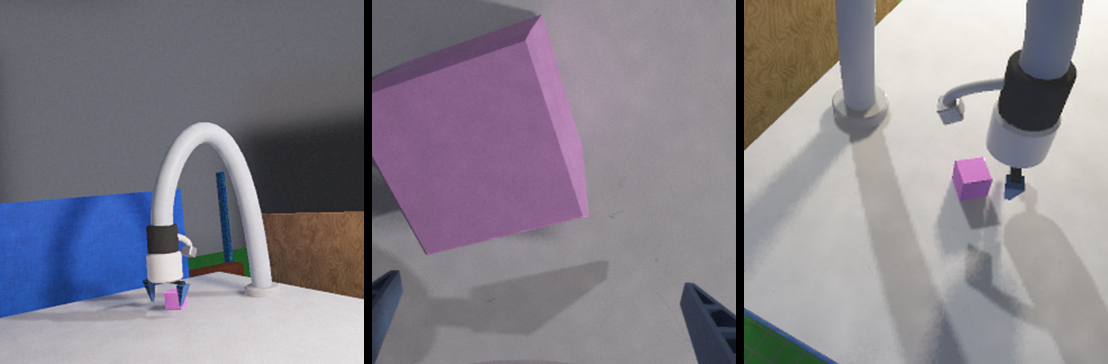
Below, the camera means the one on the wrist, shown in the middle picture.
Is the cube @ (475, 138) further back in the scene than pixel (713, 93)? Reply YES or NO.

NO

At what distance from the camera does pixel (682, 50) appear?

about 11.1cm

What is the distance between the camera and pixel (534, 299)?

about 15.5cm

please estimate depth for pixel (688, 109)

about 11.8cm

